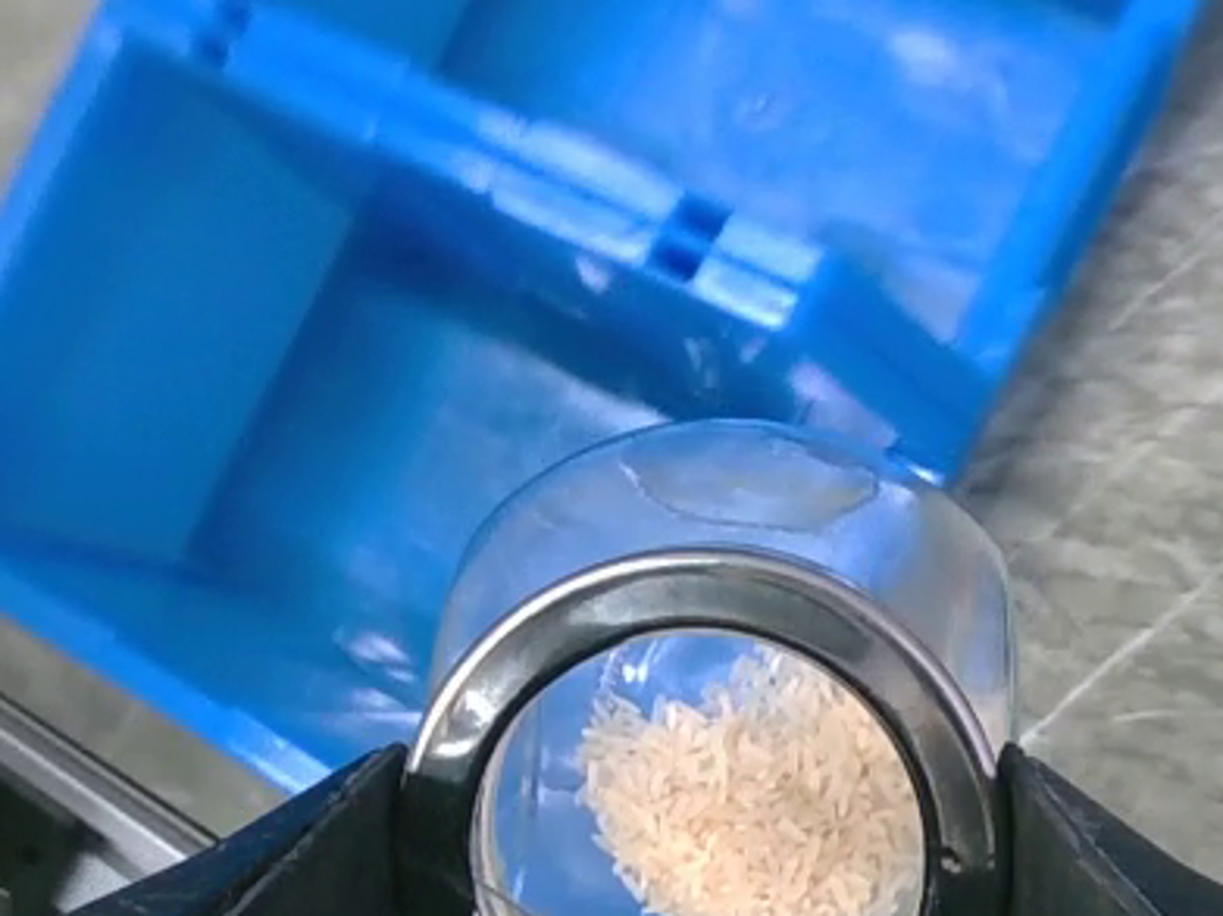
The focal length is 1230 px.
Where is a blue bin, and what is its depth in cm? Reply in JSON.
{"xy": [417, 192], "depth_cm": 30.7}
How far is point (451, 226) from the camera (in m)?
0.327
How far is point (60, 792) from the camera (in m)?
0.414
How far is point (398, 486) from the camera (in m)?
0.398
